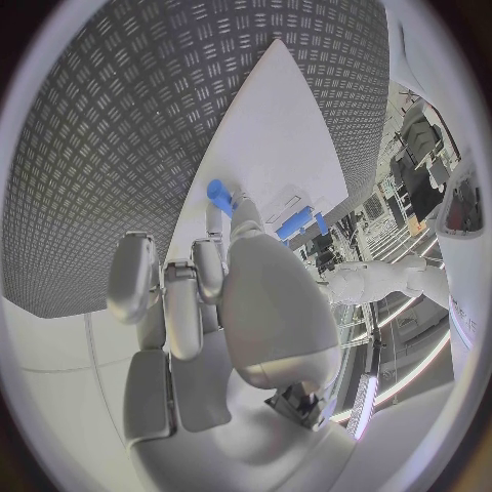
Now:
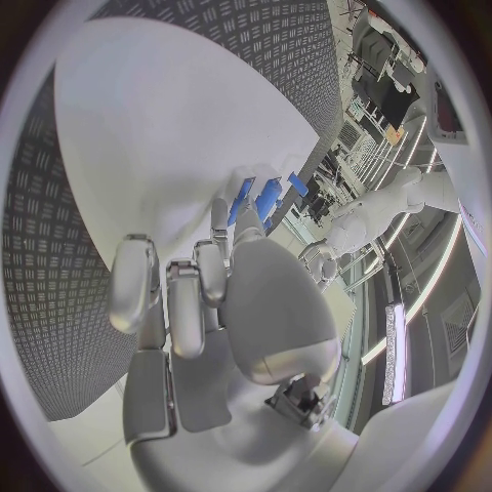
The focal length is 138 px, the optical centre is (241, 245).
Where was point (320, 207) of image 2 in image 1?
[327, 260]
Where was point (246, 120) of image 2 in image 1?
[311, 158]
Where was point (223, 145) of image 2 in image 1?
[294, 165]
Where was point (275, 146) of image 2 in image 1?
[318, 184]
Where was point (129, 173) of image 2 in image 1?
[249, 144]
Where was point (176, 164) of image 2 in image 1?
[270, 159]
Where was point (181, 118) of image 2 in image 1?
[287, 137]
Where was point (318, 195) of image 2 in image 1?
[329, 248]
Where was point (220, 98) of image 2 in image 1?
[307, 139]
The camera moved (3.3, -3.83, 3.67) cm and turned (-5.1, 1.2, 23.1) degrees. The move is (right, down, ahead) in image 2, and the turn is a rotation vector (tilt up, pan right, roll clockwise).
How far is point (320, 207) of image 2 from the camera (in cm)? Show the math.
Same point in image 1: (327, 260)
Lens distortion: too large to triangulate
Depth by eye ~ 168.4 cm
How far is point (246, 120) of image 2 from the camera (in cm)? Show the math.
Same point in image 1: (311, 158)
Lens distortion: too large to triangulate
Depth by eye ~ 8.6 cm
